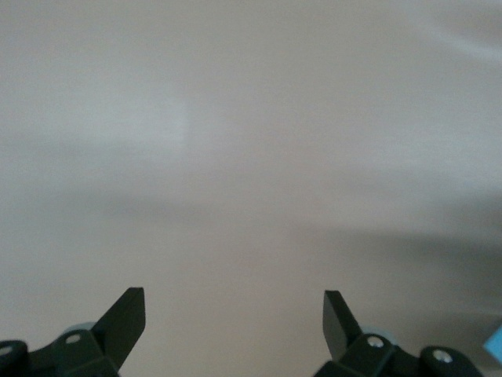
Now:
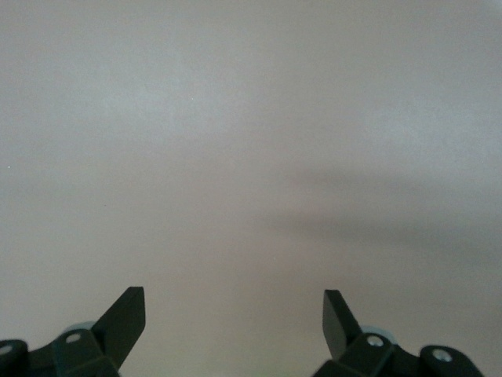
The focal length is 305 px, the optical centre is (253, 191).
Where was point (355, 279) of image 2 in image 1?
[248, 362]
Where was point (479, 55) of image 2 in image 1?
[392, 80]
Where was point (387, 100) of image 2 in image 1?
[275, 139]
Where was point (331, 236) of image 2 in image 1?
[214, 306]
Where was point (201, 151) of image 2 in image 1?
[60, 199]
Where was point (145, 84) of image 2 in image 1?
out of view
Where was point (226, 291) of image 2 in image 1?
hidden
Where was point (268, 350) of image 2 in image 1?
out of view
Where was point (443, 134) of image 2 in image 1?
[352, 182]
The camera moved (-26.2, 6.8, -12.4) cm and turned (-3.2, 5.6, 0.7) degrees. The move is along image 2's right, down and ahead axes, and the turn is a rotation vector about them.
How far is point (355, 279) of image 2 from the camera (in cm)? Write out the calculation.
Match in image 1: (248, 362)
Lens distortion: small
Without the rotation = (248, 362) rotated by (3.2, -5.6, -0.7) degrees = (221, 341)
Shift in x = 221 - 355 = -134 px
Pixels from centre = 221 - 253 = -32 px
Depth = (focal length · move right - pixels from centre · move ahead) / shift = (305 · (-26.2) - (-32) · (-12.4)) / (-134) = (-7991 - 396.8) / (-134) = -8387.8 / (-134) = 62.6 cm
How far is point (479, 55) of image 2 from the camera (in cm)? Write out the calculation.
Match in image 1: (392, 80)
Lens distortion: small
Without the rotation = (392, 80) rotated by (3.2, -5.6, -0.7) degrees = (359, 64)
Shift in x = 359 - 479 = -120 px
Pixels from centre = 359 - 253 = 106 px
Depth = (focal length · move right - pixels from centre · move ahead) / shift = (305 · (-26.2) - 106 · (-12.4)) / (-120) = (-7991 - (-1314.4)) / (-120) = -6676.6 / (-120) = 55.6 cm
